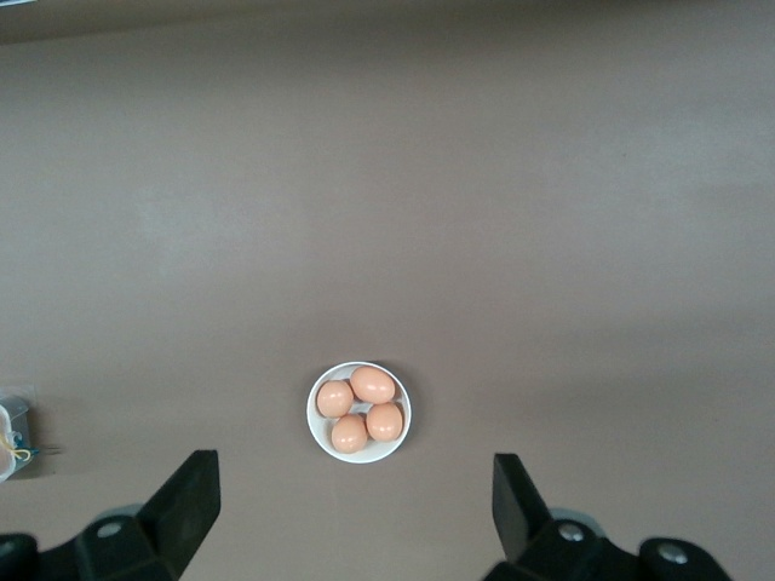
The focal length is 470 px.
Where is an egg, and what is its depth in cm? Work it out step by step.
Position in the image: (372, 384)
Edges: (350, 379), (393, 390)
Span in the image = sqrt((393 - 350)**2 + (390 - 379)**2) = 44 px
Physical span ~ 5.1 cm
Distance = focal length * physical span / span in the image = 470 * 5.1 / 44 = 54.5 cm
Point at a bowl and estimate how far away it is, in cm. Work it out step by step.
Position in the image: (375, 450)
Edges: (306, 412), (411, 412)
Span in the image = 411 - 306 = 105 px
Physical span ~ 11.9 cm
Distance = focal length * physical span / span in the image = 470 * 11.9 / 105 = 53.3 cm
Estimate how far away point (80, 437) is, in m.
0.593
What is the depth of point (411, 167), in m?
0.547
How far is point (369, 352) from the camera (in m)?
0.566
